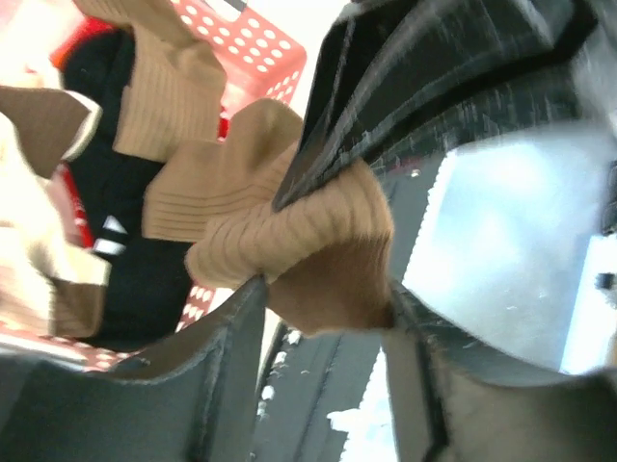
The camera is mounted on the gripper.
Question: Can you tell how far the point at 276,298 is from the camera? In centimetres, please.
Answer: approx. 16.4 cm

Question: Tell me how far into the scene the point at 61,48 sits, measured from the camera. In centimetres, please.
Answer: approx. 32.3 cm

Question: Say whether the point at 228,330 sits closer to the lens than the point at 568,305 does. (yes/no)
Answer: yes

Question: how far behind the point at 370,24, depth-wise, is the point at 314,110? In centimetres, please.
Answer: approx. 3.0 cm

